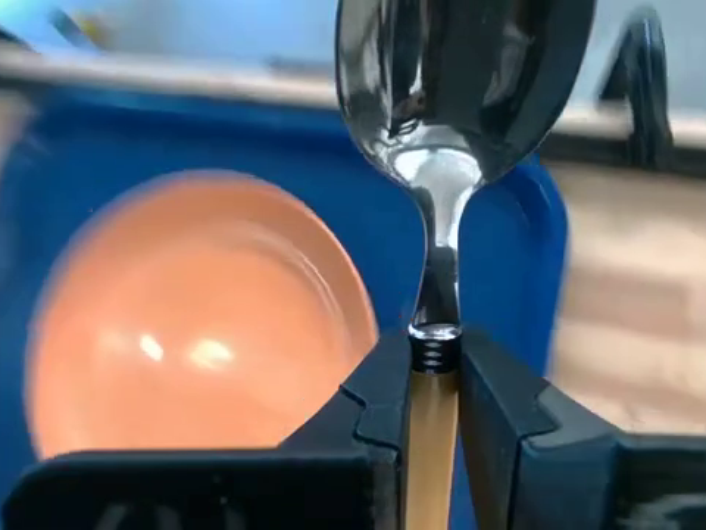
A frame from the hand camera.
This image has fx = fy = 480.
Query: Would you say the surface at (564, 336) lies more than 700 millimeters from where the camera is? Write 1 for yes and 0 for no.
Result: 0
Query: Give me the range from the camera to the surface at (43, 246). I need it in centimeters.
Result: 41.9
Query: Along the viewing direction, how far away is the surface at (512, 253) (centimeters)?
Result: 30.6
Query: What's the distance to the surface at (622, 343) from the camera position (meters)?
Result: 0.277
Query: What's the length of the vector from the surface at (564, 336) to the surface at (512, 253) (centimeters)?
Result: 6.1
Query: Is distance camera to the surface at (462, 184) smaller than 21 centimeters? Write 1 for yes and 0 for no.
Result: 1
